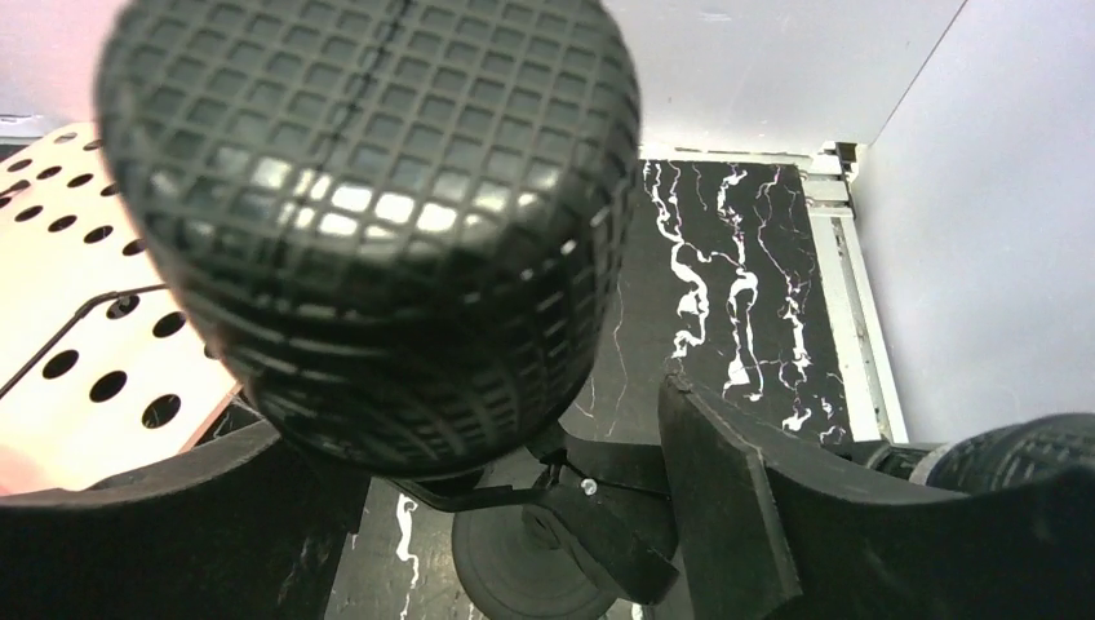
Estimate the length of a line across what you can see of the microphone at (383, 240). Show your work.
Actual size ≈ 5.0 cm
Edges: (146, 240), (624, 240)
Apparent size = 624 − 146 = 478 px
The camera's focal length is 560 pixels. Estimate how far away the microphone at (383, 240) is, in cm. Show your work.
Distance = focal length × actual size / apparent size = 560 × 5.0 / 478 = 5.9 cm
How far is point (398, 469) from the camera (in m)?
0.08
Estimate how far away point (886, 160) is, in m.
0.46
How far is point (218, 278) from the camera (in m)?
0.05
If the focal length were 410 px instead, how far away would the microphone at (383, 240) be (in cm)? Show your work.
Distance = focal length × actual size / apparent size = 410 × 5.0 / 478 = 4.3 cm
